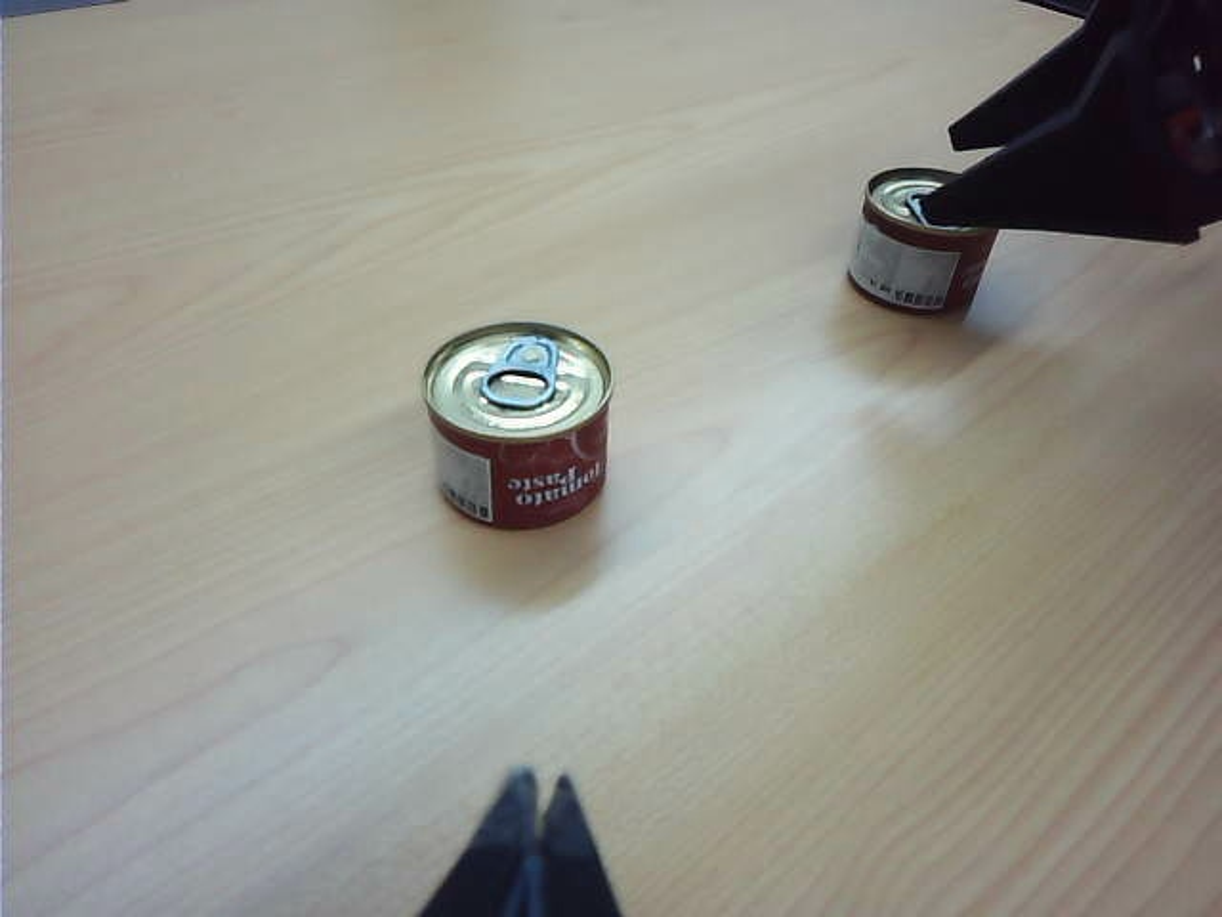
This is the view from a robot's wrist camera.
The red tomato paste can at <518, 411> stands 4 centimetres high.
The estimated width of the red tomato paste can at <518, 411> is 5 centimetres.
